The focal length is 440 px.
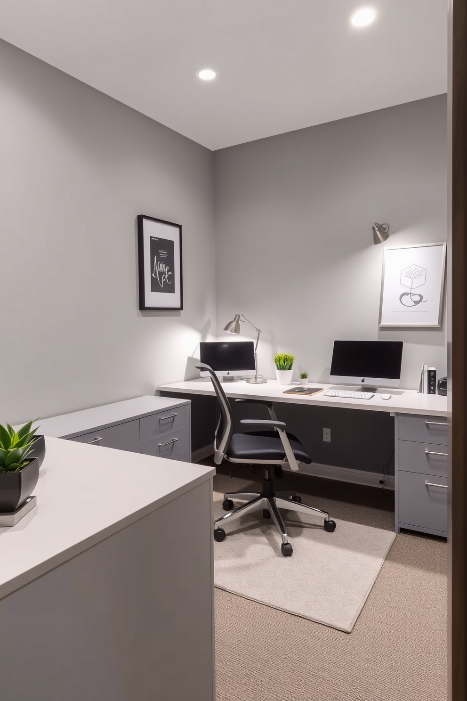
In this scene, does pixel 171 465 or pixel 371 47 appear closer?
pixel 171 465

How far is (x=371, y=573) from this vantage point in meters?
2.20

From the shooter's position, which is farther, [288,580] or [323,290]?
[323,290]

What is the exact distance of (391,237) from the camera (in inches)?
126

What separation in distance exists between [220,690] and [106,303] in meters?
2.22

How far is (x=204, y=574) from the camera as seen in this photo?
118 centimetres

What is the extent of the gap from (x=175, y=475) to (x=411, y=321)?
2.45 metres

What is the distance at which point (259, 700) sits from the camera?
1478 millimetres

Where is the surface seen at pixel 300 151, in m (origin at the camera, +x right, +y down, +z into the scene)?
(0.53, -1.60, 3.55)

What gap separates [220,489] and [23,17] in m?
3.03

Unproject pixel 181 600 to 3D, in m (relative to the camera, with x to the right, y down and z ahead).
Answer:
(-0.13, 0.62, 1.10)

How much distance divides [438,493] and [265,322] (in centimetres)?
189

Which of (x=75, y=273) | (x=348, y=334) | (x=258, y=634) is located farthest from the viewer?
(x=348, y=334)

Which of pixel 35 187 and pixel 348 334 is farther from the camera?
pixel 348 334

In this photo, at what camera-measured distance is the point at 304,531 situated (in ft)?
8.65

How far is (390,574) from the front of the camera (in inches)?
86.7

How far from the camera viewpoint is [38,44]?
2336 millimetres

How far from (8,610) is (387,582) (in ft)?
6.33

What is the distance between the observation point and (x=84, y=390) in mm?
2820

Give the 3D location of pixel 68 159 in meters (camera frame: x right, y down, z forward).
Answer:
(-1.00, -1.15, 2.67)

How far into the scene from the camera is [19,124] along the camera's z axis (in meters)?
2.39

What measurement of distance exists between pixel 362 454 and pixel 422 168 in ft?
6.91

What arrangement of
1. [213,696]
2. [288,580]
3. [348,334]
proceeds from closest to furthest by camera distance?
[213,696]
[288,580]
[348,334]
